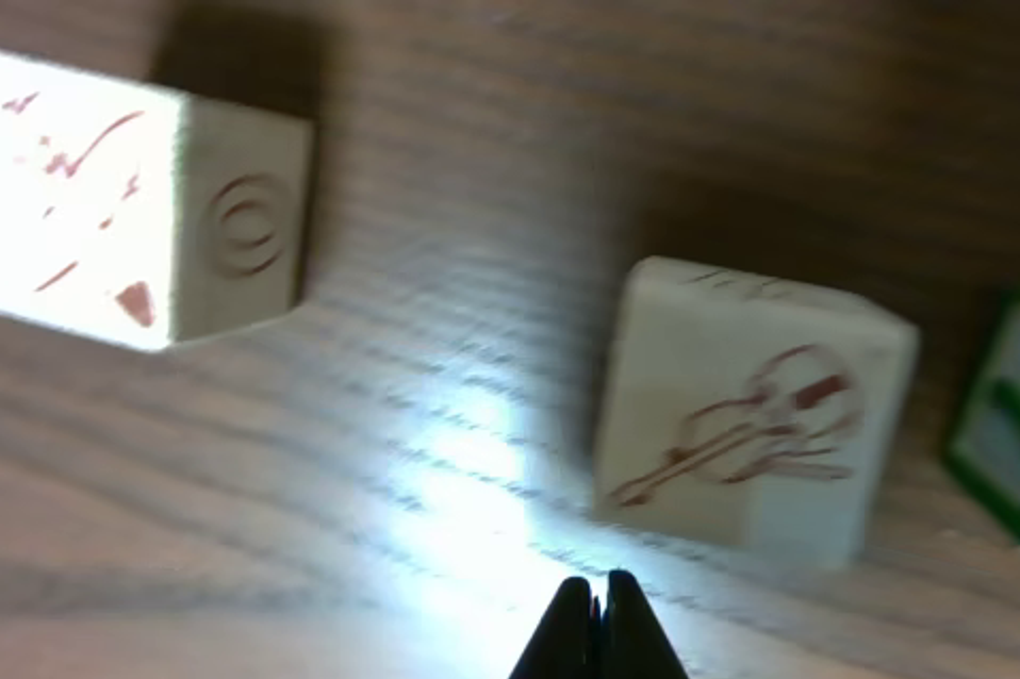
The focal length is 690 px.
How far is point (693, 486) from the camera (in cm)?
7.9
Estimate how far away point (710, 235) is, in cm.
10.1
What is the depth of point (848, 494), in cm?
7.6
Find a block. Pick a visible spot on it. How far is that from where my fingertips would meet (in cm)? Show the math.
Where the fingertips would meet: at (584, 633), depth: about 9.5 cm
Block: at (130, 181), depth: about 8.0 cm
Forward = object depth - fingertip depth = 8.0 - 9.5 = -1.5 cm
Right of the fingertips: about -5.3 cm
Down from the fingertips: about -5.8 cm
Total distance = sqrt(forward^2 + right^2 + down^2) = sqrt((-1.5)^2 + (-5.3)^2 + (-5.8)^2) = 8.0 cm
